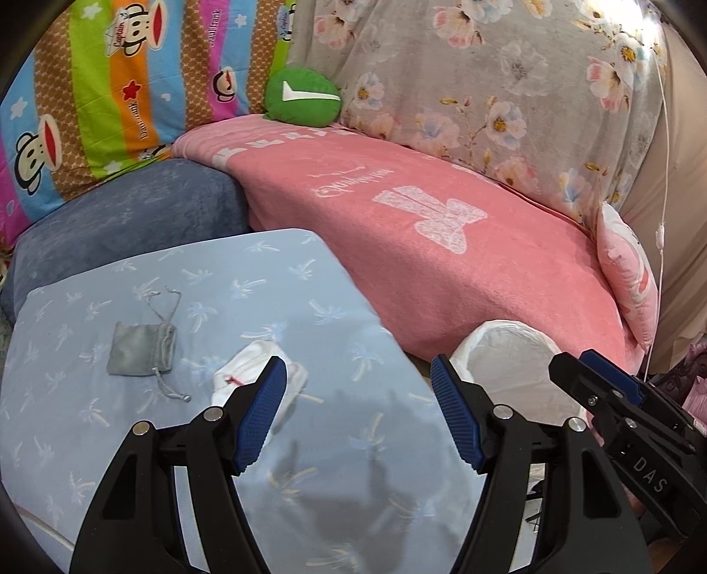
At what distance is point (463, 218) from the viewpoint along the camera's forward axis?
0.56 m

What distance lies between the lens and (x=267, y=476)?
0.19 meters

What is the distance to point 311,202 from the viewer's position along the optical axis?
0.52m

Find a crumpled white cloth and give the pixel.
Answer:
(256, 366)

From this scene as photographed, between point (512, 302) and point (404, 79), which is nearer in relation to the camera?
point (512, 302)

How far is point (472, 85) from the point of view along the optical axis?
0.69m

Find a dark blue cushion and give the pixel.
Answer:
(123,220)

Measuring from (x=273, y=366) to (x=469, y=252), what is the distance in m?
0.44

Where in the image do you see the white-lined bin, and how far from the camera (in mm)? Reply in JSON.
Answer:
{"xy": [512, 353], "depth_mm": 406}

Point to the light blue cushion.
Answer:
(88, 434)

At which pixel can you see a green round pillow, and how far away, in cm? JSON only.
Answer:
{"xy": [303, 97], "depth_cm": 93.2}

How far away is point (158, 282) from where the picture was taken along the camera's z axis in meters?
0.32

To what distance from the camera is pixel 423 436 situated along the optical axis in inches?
9.78

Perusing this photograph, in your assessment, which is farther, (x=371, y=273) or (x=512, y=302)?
(x=371, y=273)

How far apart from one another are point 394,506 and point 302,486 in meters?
0.09

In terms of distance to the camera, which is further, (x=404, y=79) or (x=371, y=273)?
(x=404, y=79)

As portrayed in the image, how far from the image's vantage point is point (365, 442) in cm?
23.5

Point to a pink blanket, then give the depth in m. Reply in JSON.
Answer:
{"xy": [420, 247], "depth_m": 0.449}

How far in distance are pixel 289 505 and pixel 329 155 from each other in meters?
0.79

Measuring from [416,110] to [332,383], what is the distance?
1.02 meters

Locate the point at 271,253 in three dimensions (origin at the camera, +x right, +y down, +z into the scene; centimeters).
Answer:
(-14.2, -5.7, 41.9)

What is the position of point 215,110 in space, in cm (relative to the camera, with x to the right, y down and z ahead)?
(-54.7, -67.7, 75.8)

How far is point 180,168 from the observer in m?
0.65
